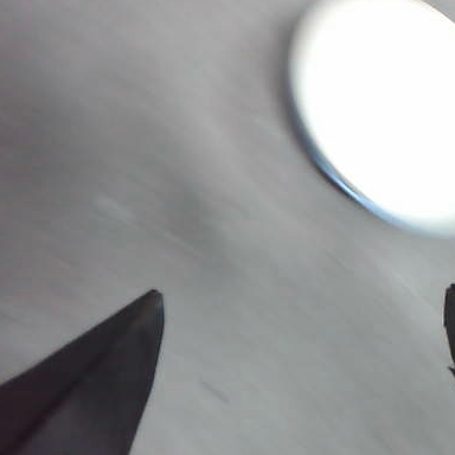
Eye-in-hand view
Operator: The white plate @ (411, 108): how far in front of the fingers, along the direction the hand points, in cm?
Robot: approx. 35 cm
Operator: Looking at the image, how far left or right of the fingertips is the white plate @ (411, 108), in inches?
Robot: right by 4 in
